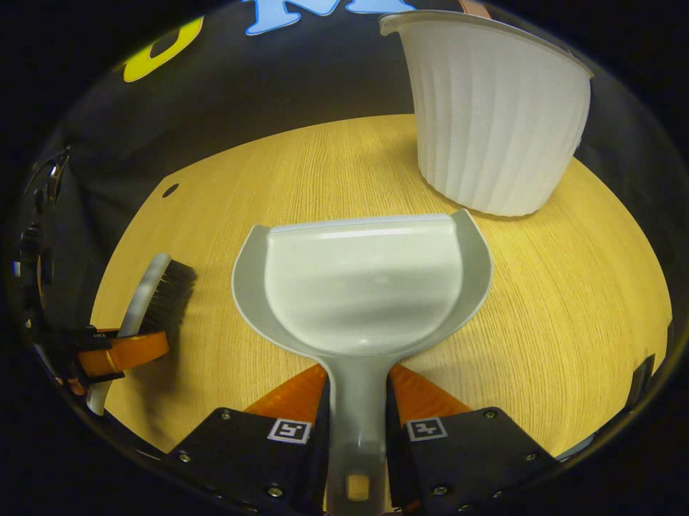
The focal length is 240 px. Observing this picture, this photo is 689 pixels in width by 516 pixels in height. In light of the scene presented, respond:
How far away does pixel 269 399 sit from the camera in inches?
3.49

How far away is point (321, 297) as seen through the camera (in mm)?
174

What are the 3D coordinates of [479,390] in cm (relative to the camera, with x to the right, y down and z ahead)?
(9.7, 10.9, 11.9)

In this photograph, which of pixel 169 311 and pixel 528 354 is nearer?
pixel 528 354

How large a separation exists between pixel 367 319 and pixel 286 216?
15.5cm

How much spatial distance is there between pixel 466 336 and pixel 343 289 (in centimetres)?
10.5

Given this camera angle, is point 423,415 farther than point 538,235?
No

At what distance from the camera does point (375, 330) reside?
0.502 feet

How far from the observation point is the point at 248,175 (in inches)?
12.50

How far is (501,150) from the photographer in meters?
0.139

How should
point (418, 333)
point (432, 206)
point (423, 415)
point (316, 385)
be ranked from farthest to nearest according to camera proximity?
point (432, 206)
point (418, 333)
point (316, 385)
point (423, 415)

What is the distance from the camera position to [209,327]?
18.7 cm

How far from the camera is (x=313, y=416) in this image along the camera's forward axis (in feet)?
0.256

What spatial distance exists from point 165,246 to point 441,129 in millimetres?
396

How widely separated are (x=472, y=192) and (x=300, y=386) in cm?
23.4

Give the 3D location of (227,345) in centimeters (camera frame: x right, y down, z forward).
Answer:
(-10.7, 8.8, 17.4)

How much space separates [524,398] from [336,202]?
0.278m

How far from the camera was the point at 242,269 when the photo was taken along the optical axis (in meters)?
0.164

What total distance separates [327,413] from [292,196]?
0.246m

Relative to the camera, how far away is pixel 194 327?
7.46 inches

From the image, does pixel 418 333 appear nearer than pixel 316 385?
No

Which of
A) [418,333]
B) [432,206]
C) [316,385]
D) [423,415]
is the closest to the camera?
[423,415]

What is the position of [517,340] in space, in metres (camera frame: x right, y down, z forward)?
(0.137, 0.074, 0.133)
